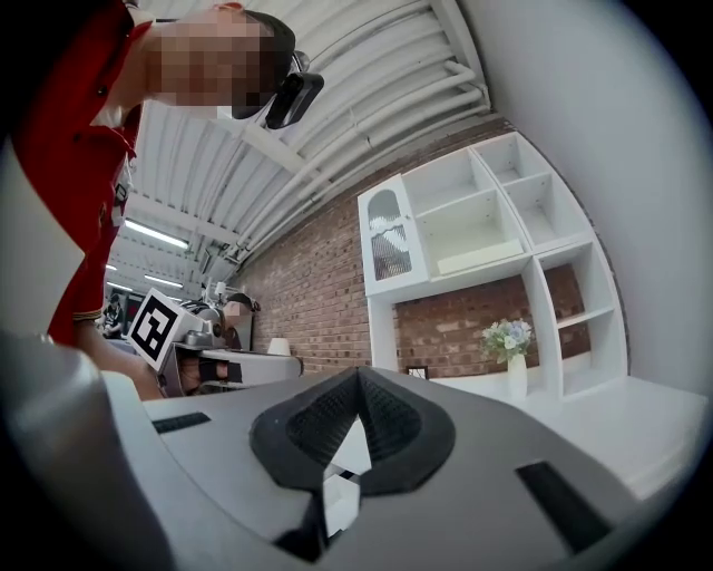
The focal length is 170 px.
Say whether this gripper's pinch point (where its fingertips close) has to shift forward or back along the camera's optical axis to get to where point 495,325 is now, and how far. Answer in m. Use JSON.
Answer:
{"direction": "forward", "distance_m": 0.425}

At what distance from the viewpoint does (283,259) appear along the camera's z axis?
2062 mm

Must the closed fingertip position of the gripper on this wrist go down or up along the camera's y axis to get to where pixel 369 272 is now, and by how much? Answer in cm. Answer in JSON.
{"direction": "up", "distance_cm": 11.8}

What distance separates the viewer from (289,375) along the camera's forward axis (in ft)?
0.482

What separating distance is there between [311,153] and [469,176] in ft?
5.267

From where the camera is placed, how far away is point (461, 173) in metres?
0.799

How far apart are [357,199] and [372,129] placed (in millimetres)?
635

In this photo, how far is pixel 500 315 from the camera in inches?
27.08

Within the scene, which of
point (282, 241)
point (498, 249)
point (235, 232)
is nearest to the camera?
point (498, 249)

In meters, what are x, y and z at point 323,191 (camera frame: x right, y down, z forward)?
(-0.364, -0.987, 1.608)

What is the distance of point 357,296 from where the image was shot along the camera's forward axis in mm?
1247

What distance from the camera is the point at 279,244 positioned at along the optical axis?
225.4 cm

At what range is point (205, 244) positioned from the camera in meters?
2.741

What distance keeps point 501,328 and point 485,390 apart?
1.116 feet

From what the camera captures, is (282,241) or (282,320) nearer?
(282,320)

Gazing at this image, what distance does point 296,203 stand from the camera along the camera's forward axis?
5.636ft

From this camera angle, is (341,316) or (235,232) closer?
(341,316)

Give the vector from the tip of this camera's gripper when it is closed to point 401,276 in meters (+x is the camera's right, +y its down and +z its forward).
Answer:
(0.193, -0.096, 0.610)

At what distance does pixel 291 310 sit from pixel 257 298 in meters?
0.994

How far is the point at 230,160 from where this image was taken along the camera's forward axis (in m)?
1.383

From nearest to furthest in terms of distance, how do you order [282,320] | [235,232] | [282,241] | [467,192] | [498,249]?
[498,249] < [467,192] < [282,320] < [282,241] < [235,232]

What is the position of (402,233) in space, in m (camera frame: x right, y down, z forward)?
(0.207, -0.246, 0.761)

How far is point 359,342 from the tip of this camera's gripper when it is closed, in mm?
1093

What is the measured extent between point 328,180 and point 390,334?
1.600 metres

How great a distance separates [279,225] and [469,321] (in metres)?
2.247

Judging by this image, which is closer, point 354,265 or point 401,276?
point 401,276

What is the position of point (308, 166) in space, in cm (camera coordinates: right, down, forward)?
(-45.9, -108.5, 131.9)
